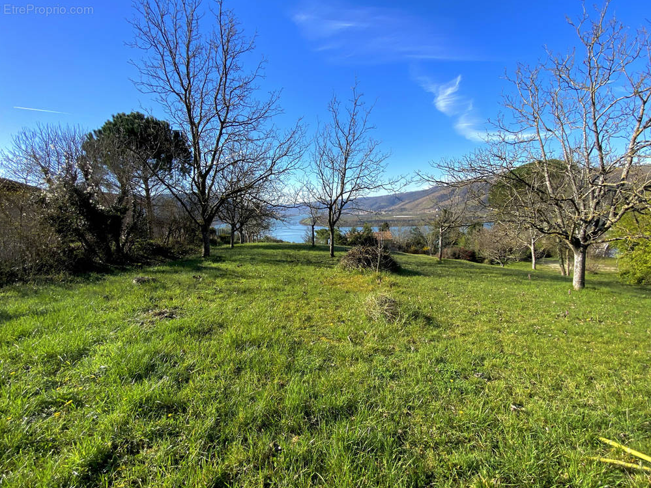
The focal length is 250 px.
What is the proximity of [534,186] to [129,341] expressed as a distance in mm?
11926

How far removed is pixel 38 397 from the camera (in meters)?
2.13

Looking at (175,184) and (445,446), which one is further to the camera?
(175,184)

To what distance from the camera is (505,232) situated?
35.2 feet

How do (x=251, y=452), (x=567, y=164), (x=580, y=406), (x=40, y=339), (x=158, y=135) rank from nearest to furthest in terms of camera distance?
1. (x=251, y=452)
2. (x=580, y=406)
3. (x=40, y=339)
4. (x=567, y=164)
5. (x=158, y=135)

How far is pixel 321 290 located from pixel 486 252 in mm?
30077

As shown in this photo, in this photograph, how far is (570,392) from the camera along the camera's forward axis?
2.83 m

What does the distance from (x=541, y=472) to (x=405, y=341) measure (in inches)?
88.9

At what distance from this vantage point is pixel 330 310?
5415 millimetres

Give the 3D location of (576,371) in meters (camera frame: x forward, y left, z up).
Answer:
(3.34, -3.39, -1.73)

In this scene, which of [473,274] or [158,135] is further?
[158,135]

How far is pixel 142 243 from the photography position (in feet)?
39.6

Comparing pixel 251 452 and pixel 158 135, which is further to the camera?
pixel 158 135

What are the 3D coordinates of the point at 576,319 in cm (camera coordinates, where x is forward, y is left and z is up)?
(592, -597, -182)

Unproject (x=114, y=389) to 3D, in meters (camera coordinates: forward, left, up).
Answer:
(2.29, 1.94, -1.34)

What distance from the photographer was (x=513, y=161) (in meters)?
9.21

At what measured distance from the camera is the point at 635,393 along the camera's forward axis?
113 inches

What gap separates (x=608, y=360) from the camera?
12.4 ft

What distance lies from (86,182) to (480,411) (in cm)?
1327

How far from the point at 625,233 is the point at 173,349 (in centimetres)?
1553

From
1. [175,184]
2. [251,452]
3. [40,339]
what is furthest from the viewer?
[175,184]

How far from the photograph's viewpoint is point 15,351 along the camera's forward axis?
2786 mm

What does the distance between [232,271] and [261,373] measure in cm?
669
